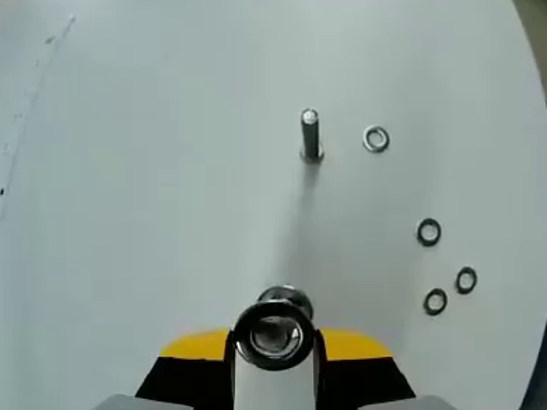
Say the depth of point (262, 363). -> about 4.7 inches
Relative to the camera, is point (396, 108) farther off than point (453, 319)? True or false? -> true
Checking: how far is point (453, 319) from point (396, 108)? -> about 6.4 inches
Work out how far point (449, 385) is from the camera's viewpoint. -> about 6.4 inches
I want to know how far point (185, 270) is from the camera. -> about 8.1 inches
